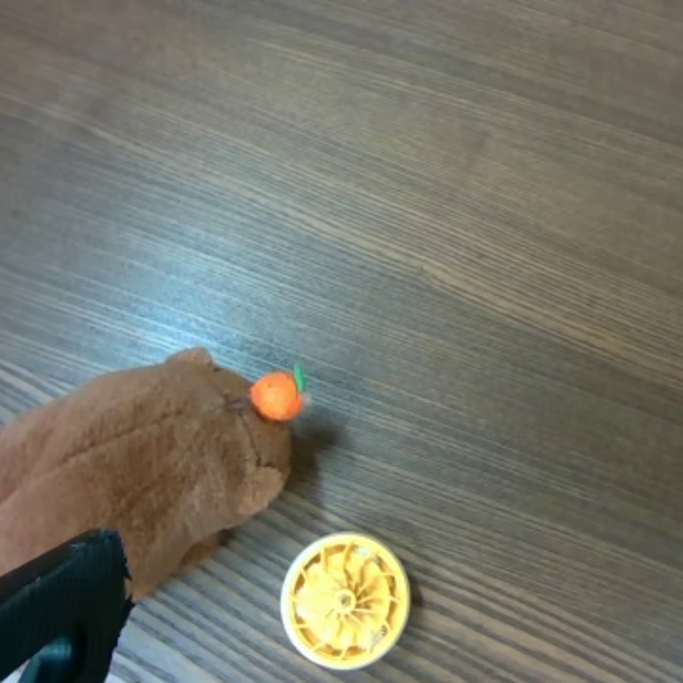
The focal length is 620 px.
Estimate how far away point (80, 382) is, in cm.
28.9
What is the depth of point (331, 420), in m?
0.29
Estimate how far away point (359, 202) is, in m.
0.33
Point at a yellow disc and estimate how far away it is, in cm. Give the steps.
Pixel: (344, 598)
Endpoints: (281, 601), (408, 601)
Size in pixels = 408 - 281 = 127 px
Actual size ~ 5.0 cm
Distance = focal length * actual size / size in pixels = 620 * 5.0 / 127 = 24.4 cm
